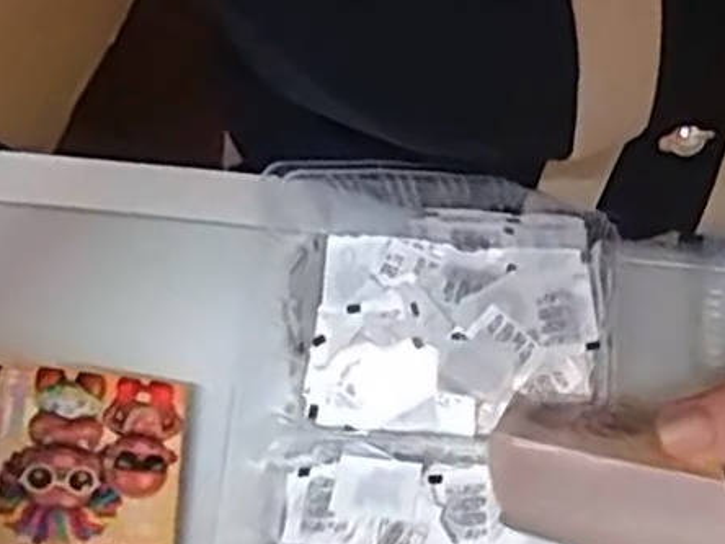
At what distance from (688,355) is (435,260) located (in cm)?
11.3

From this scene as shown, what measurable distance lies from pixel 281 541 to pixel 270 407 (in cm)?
5.7

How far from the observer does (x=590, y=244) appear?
0.420 meters

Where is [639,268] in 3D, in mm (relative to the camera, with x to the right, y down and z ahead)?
(116, -2, 427)

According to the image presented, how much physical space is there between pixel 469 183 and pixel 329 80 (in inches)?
4.32

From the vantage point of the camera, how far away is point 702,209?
1.103 feet

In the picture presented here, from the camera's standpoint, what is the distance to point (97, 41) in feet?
1.743

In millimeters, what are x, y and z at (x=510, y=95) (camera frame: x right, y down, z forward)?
(44, -52, 307)

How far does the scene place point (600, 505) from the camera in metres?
0.266

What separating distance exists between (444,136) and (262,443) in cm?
16.7

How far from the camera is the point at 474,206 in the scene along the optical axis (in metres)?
0.412

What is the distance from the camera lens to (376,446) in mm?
399

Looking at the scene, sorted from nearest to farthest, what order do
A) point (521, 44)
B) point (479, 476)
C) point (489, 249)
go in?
point (521, 44), point (479, 476), point (489, 249)

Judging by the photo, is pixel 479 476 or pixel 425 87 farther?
pixel 479 476

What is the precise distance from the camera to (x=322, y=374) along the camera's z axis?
429 millimetres

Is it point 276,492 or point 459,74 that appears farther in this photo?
point 276,492

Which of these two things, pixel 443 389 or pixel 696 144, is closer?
pixel 696 144

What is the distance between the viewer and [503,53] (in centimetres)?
30.5

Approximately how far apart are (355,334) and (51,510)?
130mm

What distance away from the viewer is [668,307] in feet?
1.380

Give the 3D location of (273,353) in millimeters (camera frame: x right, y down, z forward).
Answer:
(-36, 34, 440)

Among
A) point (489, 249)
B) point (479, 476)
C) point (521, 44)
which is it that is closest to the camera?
point (521, 44)

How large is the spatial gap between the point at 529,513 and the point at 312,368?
0.178 metres
